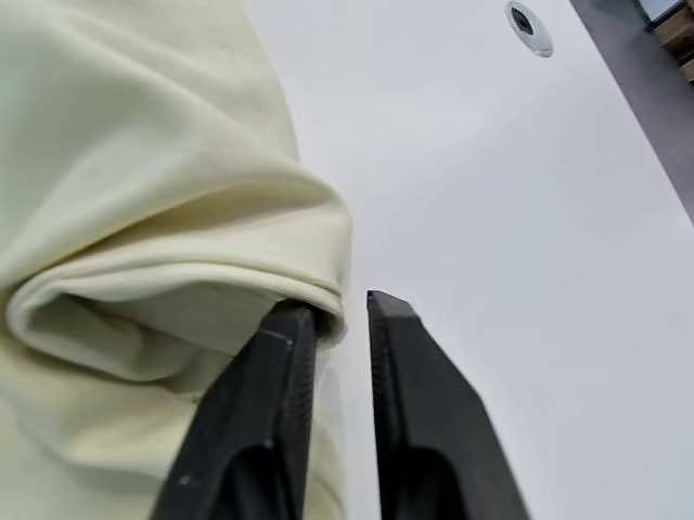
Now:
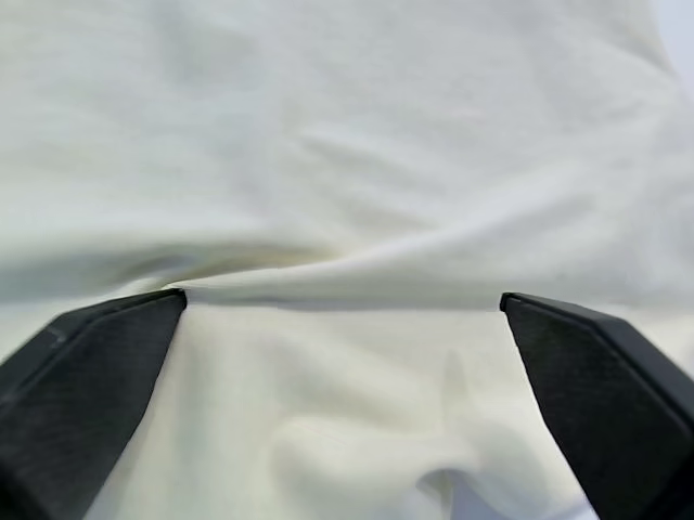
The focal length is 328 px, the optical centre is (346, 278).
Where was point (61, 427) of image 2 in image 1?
on the gripper
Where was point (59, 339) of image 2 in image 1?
on the gripper
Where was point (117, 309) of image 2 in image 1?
on the gripper
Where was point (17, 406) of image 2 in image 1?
on the gripper
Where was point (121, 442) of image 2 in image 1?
on the gripper
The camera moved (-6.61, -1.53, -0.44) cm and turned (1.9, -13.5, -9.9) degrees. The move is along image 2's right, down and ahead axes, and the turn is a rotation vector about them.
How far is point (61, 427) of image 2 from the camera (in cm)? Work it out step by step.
In image 1: it moves with the camera, so can't triangulate
Depth ≈ 5.7 cm
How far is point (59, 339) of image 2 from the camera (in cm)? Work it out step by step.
In image 1: it moves with the camera, so can't triangulate
Depth ≈ 6.0 cm
